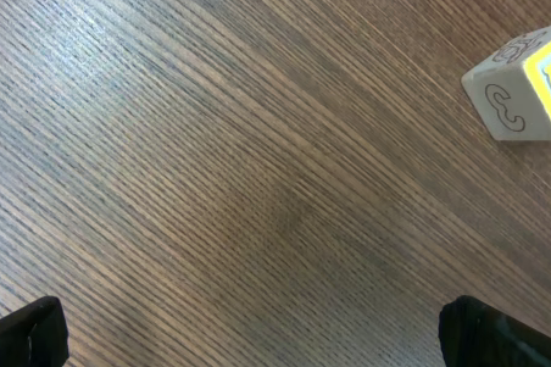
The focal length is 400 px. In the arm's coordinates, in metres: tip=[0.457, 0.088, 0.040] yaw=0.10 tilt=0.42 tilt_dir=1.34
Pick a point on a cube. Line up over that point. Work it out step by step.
Cube: at (547, 81)
Going straight down, the gripper lands at: (238, 260)
Offset right in the image ≈ 0.096 m
Offset up in the image ≈ 0.064 m
Image right, in the arm's axes = (cos(yaw), sin(yaw)) = (cos(0.10), sin(0.10)) = (0.995, 0.100)
Image up, in the arm's axes = (-sin(yaw), cos(yaw)) = (-0.100, 0.995)
Move = offset right × image right + offset up × image up = 0.096 × (0.995, 0.100) + 0.064 × (-0.100, 0.995) = (0.089, 0.073) m
New position = tip + move = (0.457, 0.088) + (0.089, 0.073) = (0.546, 0.161) m
Distance to move = √(0.089² + 0.073²) = 0.115 m
Lined up before moving (within 0.02 m)? 0.115 ≥ 0.02, so no
